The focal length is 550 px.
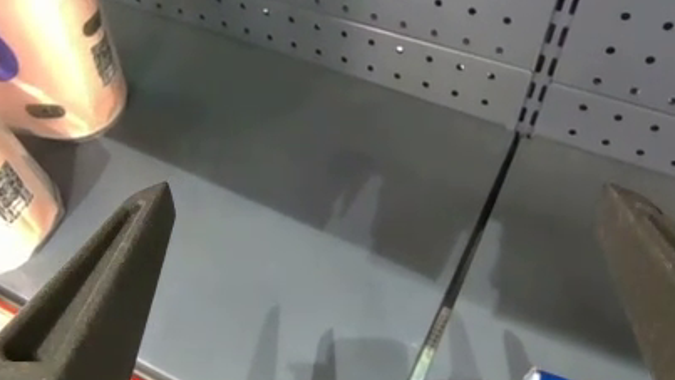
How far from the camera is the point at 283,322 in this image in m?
0.343

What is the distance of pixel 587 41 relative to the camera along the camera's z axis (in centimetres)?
37.8

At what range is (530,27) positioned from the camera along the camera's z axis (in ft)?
1.277

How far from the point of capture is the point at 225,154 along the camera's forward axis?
425 mm

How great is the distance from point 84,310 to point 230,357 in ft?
0.850

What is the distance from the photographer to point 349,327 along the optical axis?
1.112 feet

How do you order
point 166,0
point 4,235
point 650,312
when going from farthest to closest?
point 166,0 → point 4,235 → point 650,312

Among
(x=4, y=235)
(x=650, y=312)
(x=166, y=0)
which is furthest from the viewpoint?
(x=166, y=0)

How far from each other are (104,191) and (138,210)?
317mm

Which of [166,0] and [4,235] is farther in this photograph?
[166,0]

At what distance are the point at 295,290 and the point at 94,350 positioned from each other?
0.273 m

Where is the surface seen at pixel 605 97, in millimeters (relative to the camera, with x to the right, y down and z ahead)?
(193, -66, 397)

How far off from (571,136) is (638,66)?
7.1 cm

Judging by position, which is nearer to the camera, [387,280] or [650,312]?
[650,312]

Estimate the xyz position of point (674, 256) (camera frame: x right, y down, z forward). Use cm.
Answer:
(6.2, 1.2, 9.9)

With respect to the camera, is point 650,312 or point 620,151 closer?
point 650,312

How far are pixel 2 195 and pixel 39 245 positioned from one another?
5.6cm

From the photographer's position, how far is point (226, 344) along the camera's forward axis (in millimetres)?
336

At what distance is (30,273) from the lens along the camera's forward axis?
0.358m

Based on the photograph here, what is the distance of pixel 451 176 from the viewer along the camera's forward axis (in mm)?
407

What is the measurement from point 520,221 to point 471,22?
0.149 metres

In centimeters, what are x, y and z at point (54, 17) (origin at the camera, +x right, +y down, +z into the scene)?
(-18.2, -11.1, 35.7)

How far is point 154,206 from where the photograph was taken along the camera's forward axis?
117 millimetres
